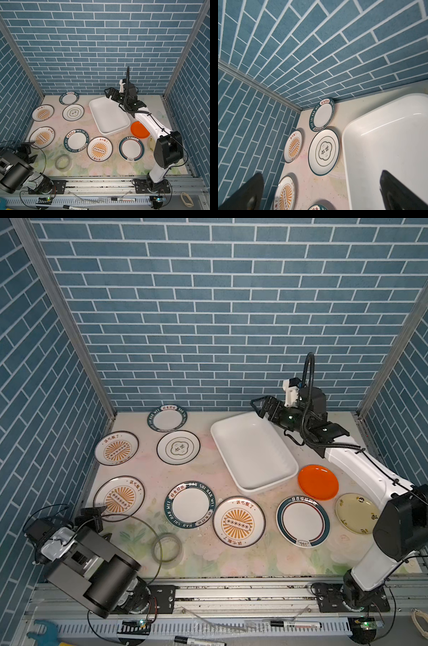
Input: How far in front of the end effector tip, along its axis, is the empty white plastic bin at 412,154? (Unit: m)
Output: 0.151
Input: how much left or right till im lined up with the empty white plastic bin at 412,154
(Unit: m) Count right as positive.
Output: 0.231
